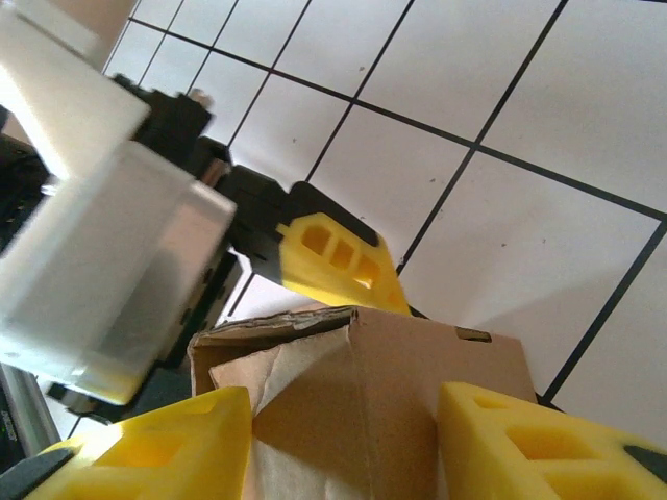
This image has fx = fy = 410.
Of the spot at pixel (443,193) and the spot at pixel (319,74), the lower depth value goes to the spot at pixel (443,193).
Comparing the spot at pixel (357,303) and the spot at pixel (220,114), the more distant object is the spot at pixel (220,114).
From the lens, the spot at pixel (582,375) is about 7.3 in away.
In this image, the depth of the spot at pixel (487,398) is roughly 3.2 in.
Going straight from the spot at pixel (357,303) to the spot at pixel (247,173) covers 2.5 in.
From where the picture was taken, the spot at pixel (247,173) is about 5.8 in away.
